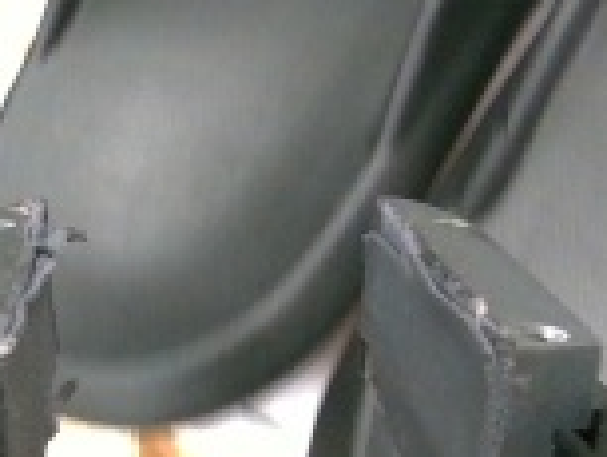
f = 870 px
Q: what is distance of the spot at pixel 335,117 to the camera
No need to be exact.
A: It's roughly 0.21 m from the lens.
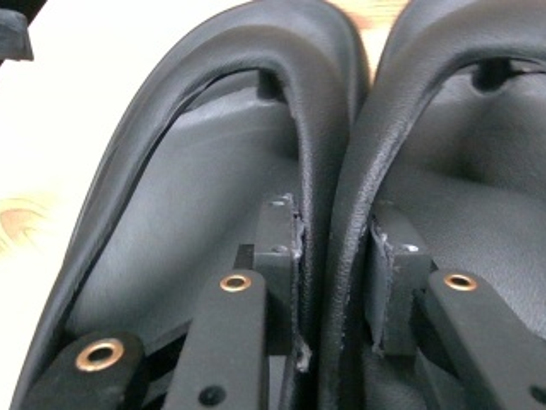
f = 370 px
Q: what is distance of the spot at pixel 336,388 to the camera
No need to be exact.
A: It's roughly 0.08 m from the lens.
